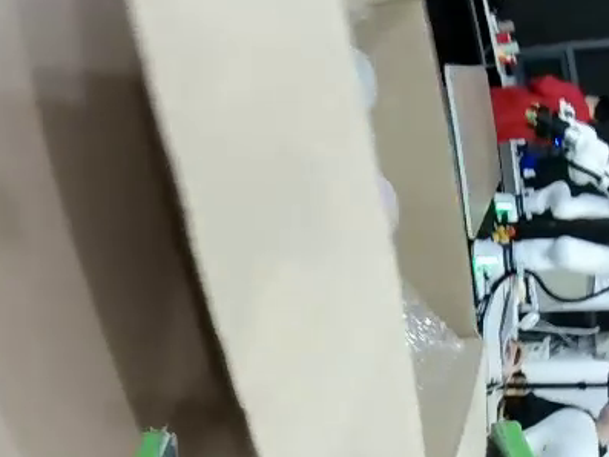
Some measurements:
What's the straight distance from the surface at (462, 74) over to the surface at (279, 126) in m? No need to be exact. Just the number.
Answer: 1.93
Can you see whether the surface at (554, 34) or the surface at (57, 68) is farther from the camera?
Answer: surface at (554, 34)
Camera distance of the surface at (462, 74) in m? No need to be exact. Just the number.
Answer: 1.98
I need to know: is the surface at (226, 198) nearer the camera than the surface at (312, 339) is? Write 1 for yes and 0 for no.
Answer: 1
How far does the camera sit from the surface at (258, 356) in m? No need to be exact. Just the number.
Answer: 0.21
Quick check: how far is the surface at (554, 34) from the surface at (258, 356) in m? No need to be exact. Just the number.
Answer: 4.78
